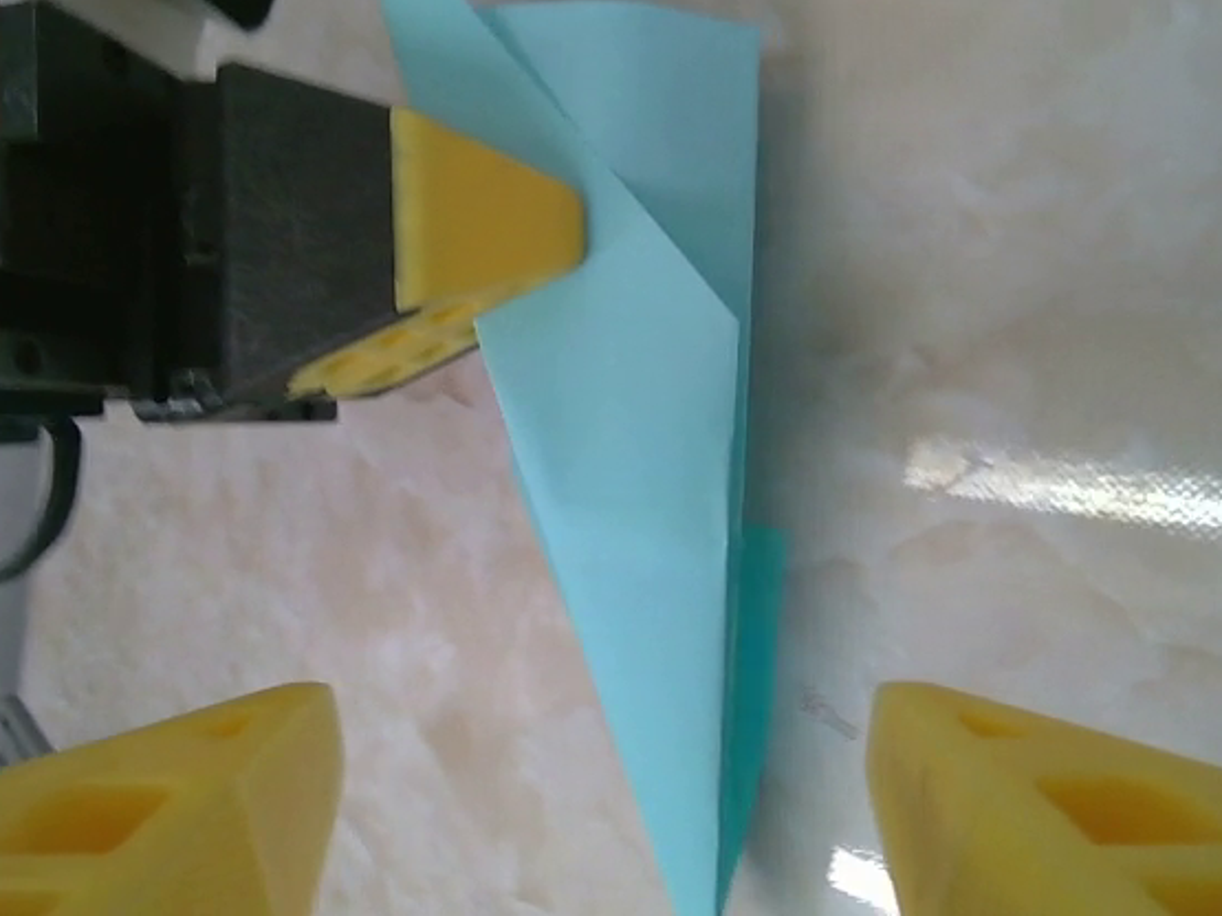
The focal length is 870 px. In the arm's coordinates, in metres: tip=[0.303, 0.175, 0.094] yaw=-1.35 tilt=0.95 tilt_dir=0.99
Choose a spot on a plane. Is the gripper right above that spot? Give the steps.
Plane: at (648, 434)
Where the gripper would land: (950, 651)
Gap right in the picture ≈ -0.034 m
Gap up in the picture ≈ 0.038 m
Picture right, in the arm's axes = (cos(yaw), sin(yaw)) = (cos(-1.35), sin(-1.35)) = (0.219, -0.976)
Picture up, in the arm's axes = (-sin(yaw), cos(yaw)) = (0.976, 0.219)
Move = gap right · picture right + gap up · picture up = -0.034 · (0.219, -0.976) + 0.038 · (0.976, 0.219) = (0.030, 0.042) m
Goal = tip + move = (0.303, 0.175) + (0.030, 0.042) = (0.333, 0.217) m
Distance to move = √(0.030² + 0.042²) = 0.052 m
Lined up (within 0.02 m)? 0.052 ≥ 0.02, so no
